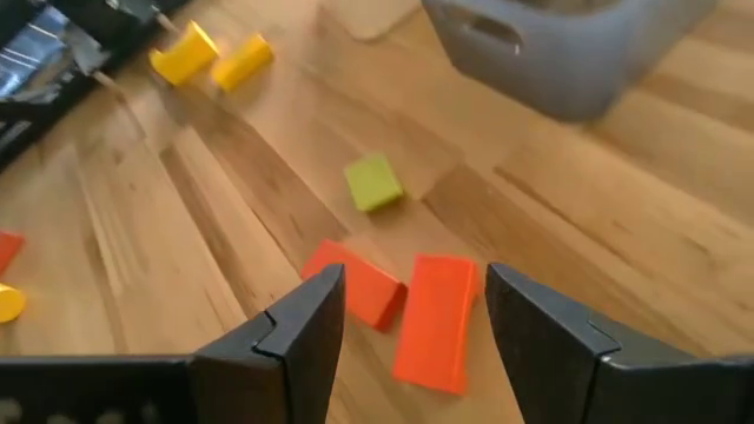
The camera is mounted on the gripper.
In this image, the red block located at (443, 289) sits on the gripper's right.
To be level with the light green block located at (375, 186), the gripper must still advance 13.4 cm.
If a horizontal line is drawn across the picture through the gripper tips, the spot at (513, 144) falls above it.
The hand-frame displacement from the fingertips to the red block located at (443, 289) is 1.8 cm right, 4.3 cm down and 6.5 cm forward.
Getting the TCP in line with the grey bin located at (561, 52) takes 7.1 cm right and 6.4 cm up.
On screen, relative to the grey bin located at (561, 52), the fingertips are lower.
